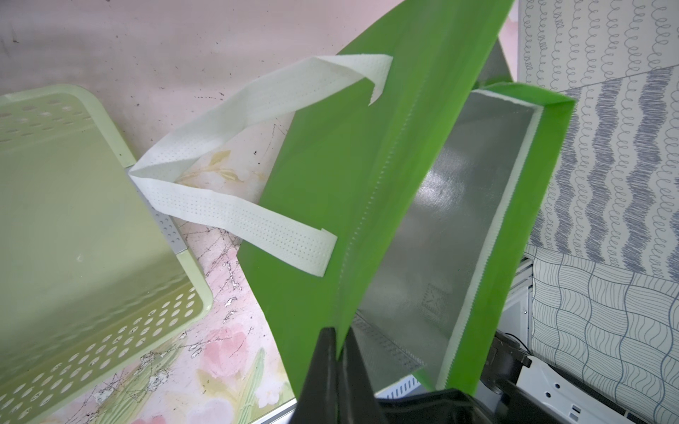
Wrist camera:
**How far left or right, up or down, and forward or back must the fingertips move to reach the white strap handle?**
left by 98 millimeters, up by 47 millimeters, forward by 76 millimeters

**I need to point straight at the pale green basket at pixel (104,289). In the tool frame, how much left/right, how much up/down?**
left by 257 millimeters, down by 108 millimeters

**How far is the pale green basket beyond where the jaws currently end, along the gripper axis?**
135 millimeters

